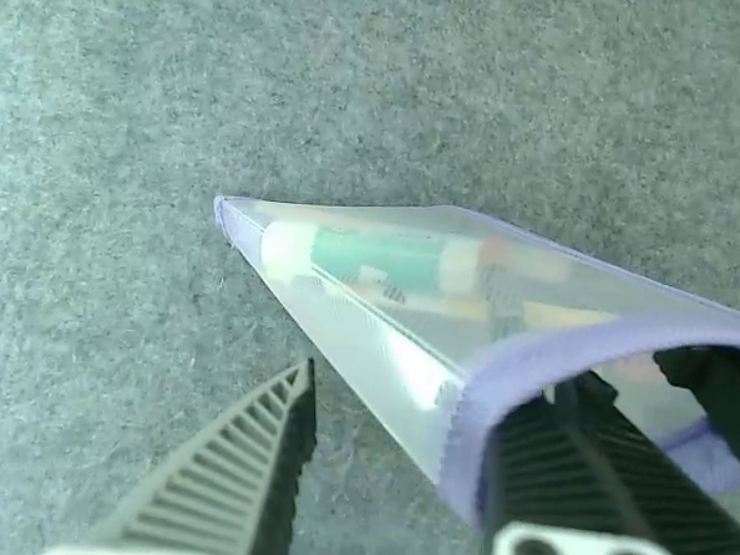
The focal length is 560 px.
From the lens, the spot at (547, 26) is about 14.1 in away.
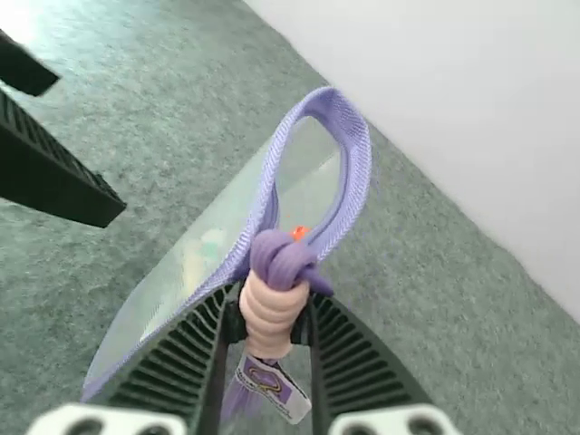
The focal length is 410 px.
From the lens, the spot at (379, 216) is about 18.4 in away.
